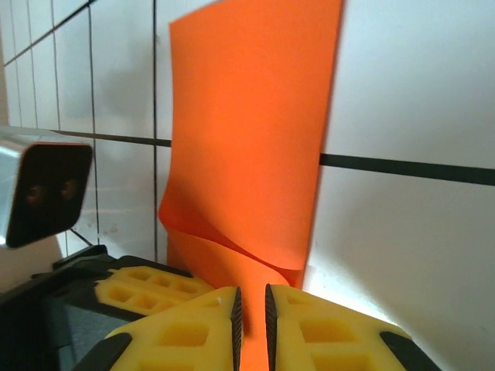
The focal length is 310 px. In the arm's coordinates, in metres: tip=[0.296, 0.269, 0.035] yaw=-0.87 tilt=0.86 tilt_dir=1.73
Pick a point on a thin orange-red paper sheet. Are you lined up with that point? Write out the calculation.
Thin orange-red paper sheet: at (253, 59)
Going straight down, the gripper lands at: (306, 277)
Error right in the image ~ -0.023 m
Error up in the image ~ 0.083 m
Image right, in the arm's axes = (cos(yaw), sin(yaw)) = (cos(-0.87), sin(-0.87)) = (0.645, -0.764)
Image up, in the arm's axes = (-sin(yaw), cos(yaw)) = (0.764, 0.645)
Move = error right * image right + error up * image up = -0.023 * (0.645, -0.764) + 0.083 * (0.764, 0.645) = (0.049, 0.071) m
Goal = tip + move = (0.296, 0.269) + (0.049, 0.071) = (0.345, 0.340) m
Distance to move = sqrt(0.049**2 + 0.071**2) = 0.086 m
Lined up (within 0.02 m)? 0.086 >= 0.02, so no
